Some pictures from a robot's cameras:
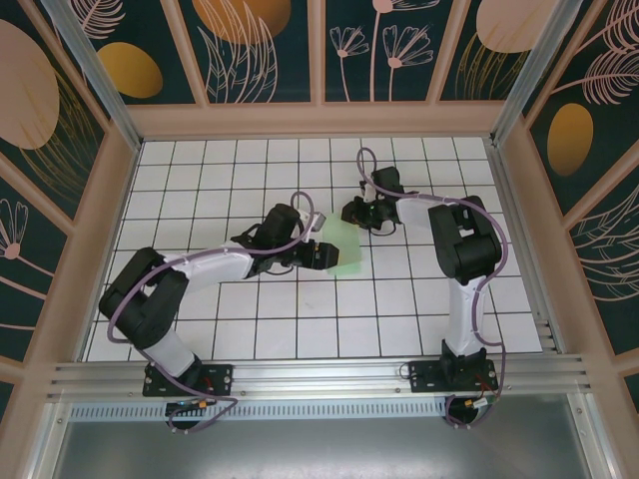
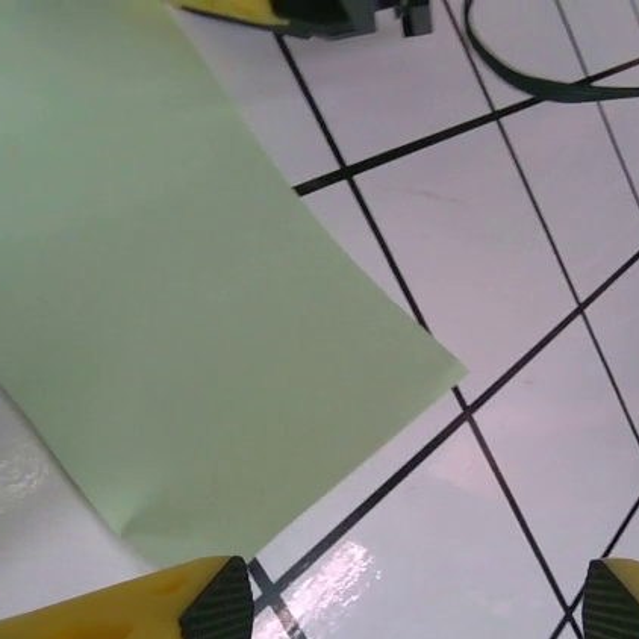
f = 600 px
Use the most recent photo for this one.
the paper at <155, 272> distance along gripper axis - 0.09 metres
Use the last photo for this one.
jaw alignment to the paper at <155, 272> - left 0.07 metres / up 0.02 metres
